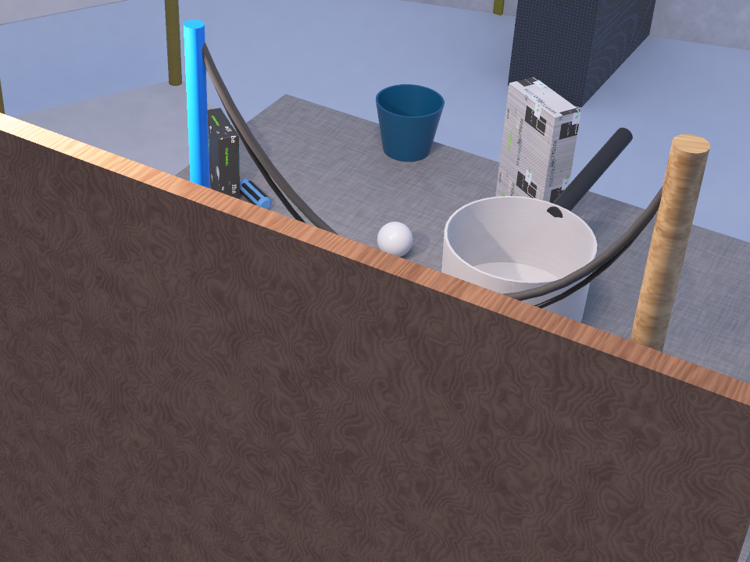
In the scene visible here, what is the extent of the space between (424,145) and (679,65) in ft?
7.910

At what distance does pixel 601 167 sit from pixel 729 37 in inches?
106.21

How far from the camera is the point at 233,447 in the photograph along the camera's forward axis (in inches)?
41.61

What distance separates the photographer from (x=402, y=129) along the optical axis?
1705 millimetres

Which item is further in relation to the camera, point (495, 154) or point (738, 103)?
point (738, 103)

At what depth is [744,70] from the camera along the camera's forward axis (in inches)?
154.79

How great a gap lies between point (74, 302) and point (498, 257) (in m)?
0.631

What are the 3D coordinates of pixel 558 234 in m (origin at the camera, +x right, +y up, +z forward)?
(0.214, 0.054, 1.514)

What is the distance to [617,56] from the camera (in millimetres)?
3846

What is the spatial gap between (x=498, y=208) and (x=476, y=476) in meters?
0.629

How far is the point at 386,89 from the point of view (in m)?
1.748

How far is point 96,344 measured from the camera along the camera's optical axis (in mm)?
1079

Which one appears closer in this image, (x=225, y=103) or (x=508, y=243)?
(x=225, y=103)

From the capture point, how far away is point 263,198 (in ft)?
5.308

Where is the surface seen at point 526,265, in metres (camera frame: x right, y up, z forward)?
(0.182, 0.018, 1.557)

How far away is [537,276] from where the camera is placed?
1.540m

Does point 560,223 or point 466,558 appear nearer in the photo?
point 466,558
